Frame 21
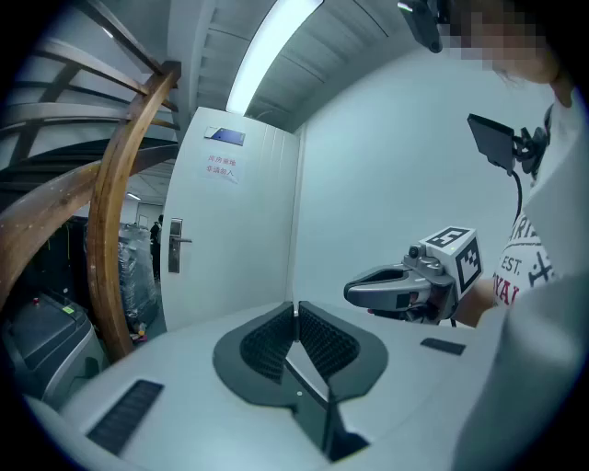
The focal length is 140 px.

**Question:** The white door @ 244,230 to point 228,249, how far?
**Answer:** 168 mm

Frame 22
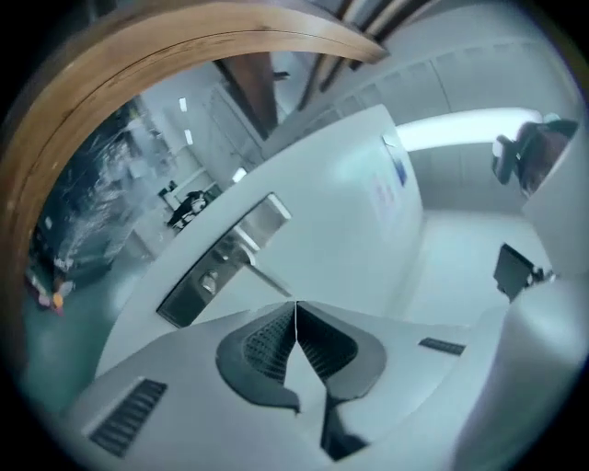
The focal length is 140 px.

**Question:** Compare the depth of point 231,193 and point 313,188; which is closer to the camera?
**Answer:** point 231,193

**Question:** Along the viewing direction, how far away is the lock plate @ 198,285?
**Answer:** 225 mm

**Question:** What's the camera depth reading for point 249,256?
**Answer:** 272 mm

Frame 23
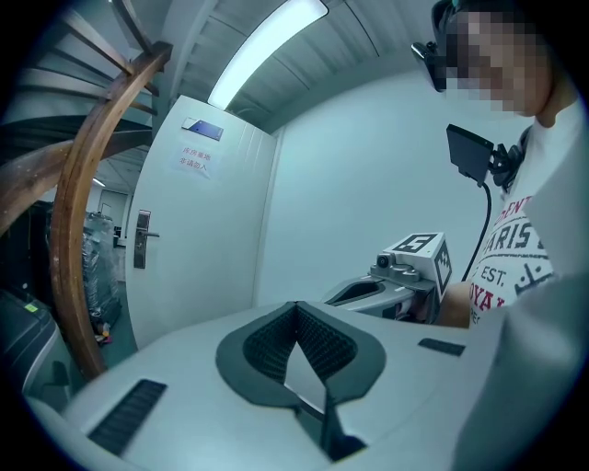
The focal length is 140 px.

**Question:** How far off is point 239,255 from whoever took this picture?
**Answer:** 1003 mm

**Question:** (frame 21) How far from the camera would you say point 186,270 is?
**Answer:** 747 mm

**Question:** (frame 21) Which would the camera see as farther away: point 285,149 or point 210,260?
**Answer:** point 285,149

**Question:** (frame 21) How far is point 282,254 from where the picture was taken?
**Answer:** 1057 mm

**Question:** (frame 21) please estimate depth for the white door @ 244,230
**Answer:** 925 mm

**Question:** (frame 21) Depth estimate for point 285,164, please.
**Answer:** 1062 mm

